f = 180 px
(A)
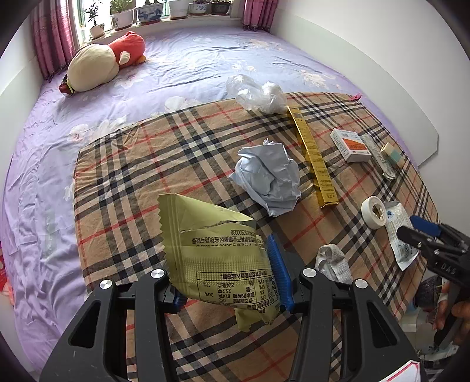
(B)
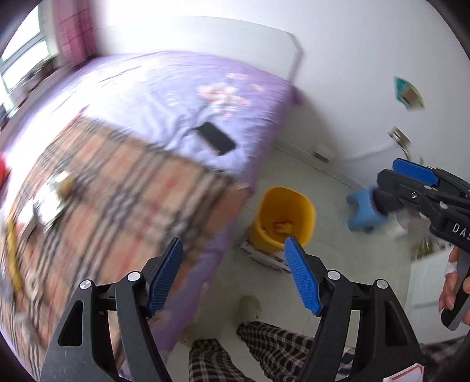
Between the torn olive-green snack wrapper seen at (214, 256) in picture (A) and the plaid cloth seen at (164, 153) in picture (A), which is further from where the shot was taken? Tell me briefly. The plaid cloth, I'd say.
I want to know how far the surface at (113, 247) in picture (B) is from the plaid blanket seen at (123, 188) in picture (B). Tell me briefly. Straight line: 7 centimetres.
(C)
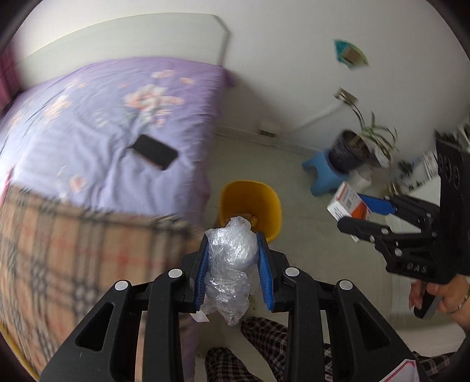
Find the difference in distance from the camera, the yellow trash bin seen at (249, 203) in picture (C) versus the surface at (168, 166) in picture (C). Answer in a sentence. The gap is 29 centimetres.
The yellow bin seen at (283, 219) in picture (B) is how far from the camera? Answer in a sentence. I'd estimate 79 centimetres.
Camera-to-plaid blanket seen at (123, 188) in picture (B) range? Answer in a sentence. The camera is 19 centimetres from the plaid blanket seen at (123, 188) in picture (B).
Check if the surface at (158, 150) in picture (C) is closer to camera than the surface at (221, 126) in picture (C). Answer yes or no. Yes
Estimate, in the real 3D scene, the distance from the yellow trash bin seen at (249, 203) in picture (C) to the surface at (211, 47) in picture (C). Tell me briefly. 77 centimetres or so.
